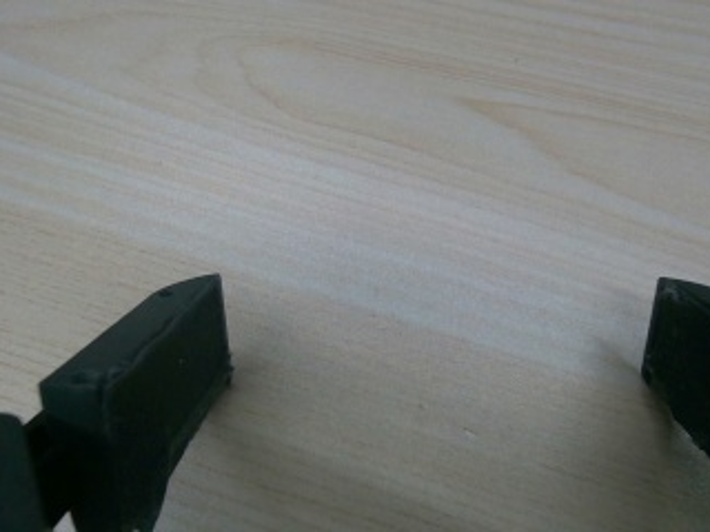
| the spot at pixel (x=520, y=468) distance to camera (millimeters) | 92 |
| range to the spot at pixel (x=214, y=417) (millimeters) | 101 |
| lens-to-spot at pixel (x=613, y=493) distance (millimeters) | 89 |
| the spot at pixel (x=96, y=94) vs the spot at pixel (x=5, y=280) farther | spot at pixel (x=96, y=94) |
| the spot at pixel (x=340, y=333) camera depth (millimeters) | 108 |
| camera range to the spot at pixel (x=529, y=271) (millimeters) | 113 |
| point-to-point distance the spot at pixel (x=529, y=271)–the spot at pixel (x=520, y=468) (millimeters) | 45 |
